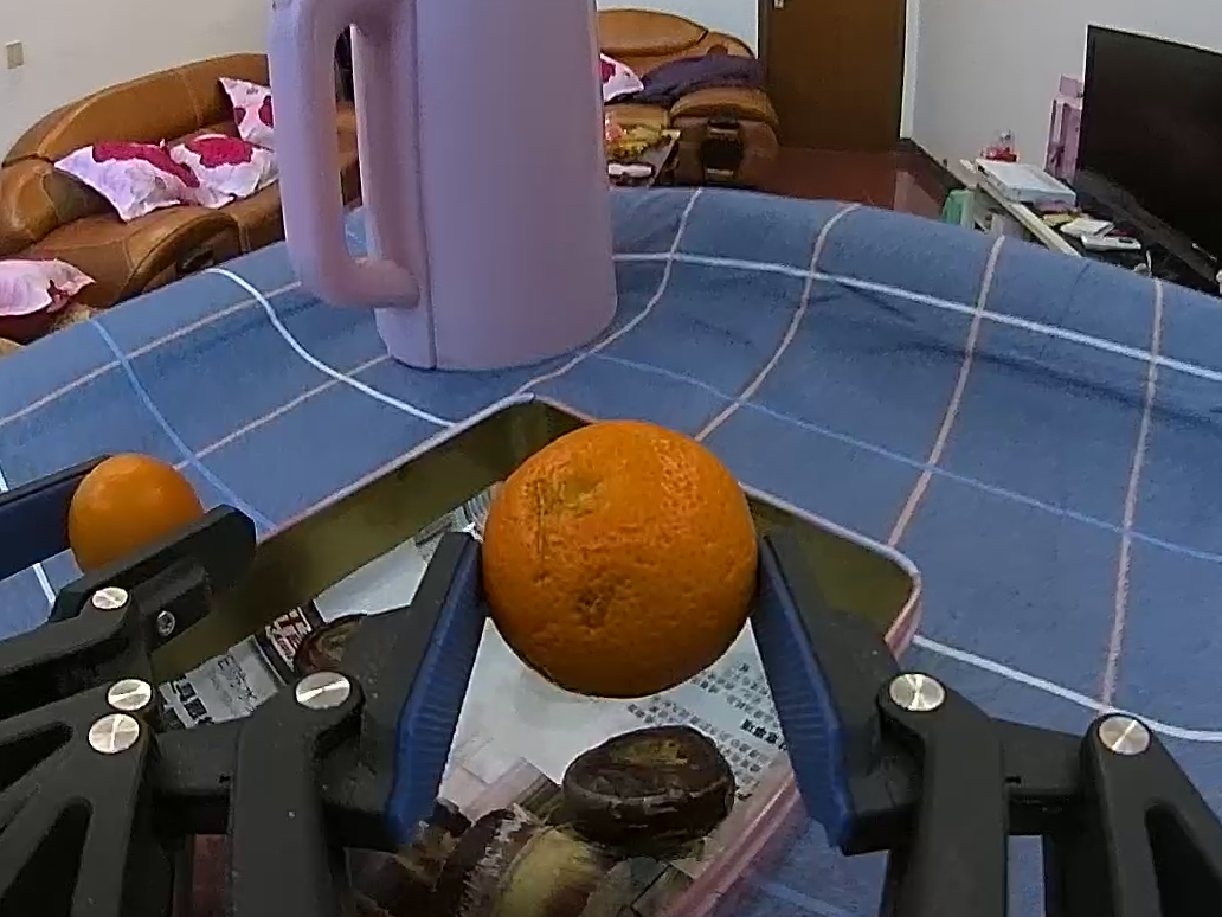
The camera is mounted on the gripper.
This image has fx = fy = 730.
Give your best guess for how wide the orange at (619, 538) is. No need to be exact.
0.04 m.
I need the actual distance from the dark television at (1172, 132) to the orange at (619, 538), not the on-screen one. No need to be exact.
1.80 m.
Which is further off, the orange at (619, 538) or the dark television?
The dark television.
